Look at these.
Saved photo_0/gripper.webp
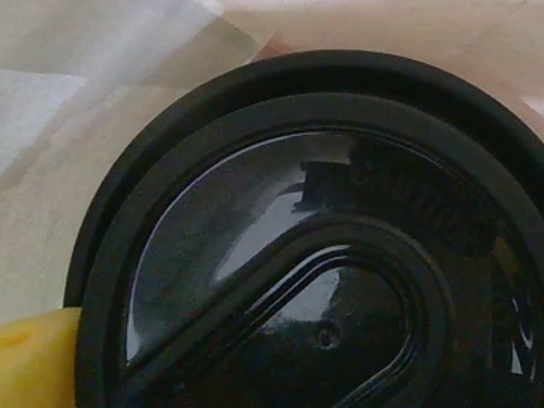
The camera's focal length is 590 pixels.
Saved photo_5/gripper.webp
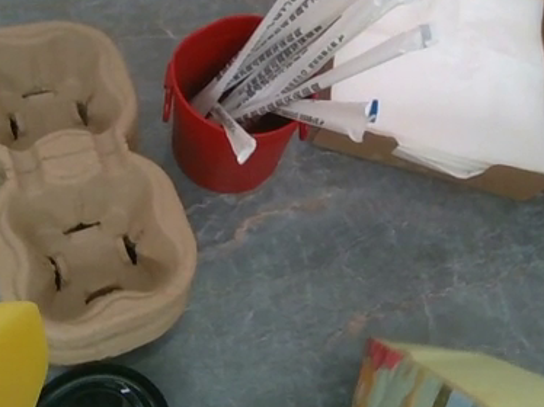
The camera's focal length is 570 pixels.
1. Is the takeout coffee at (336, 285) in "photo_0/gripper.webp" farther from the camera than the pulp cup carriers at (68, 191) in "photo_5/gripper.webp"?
no
